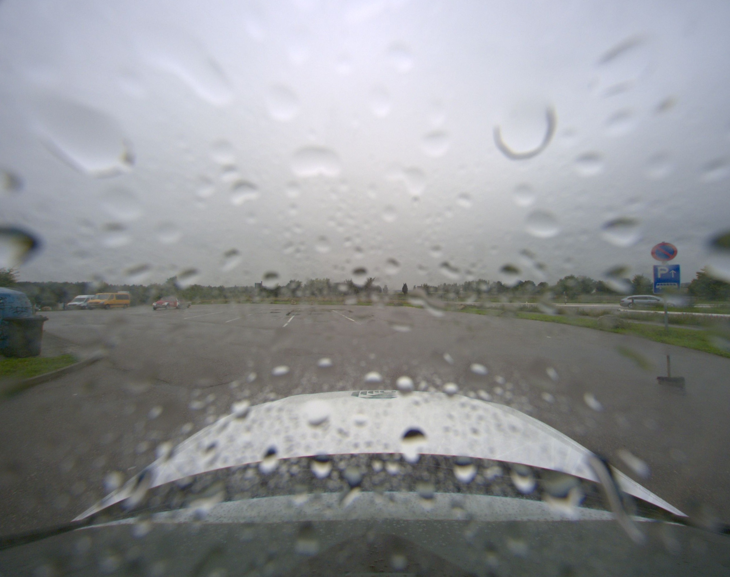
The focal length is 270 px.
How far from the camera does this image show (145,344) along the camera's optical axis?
27.8 ft

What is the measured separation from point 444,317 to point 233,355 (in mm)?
11842

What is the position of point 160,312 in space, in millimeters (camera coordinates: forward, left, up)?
(31121, 23912, -2914)

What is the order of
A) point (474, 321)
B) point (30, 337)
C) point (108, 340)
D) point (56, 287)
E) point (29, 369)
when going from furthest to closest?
point (56, 287), point (474, 321), point (108, 340), point (30, 337), point (29, 369)

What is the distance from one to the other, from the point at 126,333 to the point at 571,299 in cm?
5797

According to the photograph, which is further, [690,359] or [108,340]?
[108,340]

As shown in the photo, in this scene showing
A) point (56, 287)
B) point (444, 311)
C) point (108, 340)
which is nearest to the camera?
point (108, 340)

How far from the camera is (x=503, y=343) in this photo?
7.70m

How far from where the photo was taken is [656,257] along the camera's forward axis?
865 centimetres

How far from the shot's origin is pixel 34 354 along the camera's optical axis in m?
6.35

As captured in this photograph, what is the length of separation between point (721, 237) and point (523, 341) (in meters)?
6.17

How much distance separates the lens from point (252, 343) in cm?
850

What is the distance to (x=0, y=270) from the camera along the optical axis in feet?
33.8

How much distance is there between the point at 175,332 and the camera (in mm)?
11181

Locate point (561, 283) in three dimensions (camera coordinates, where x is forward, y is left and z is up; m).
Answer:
(48.74, -34.09, 0.59)

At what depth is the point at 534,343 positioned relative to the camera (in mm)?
7666

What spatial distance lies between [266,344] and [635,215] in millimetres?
12308

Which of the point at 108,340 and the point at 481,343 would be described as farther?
the point at 108,340

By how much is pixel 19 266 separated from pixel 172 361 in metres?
10.5

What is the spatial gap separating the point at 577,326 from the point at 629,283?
7.14ft

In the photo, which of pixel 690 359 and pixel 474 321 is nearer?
pixel 690 359

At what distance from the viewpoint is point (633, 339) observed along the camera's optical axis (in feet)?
25.6

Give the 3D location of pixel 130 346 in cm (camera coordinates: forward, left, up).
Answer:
(834, 731, -179)
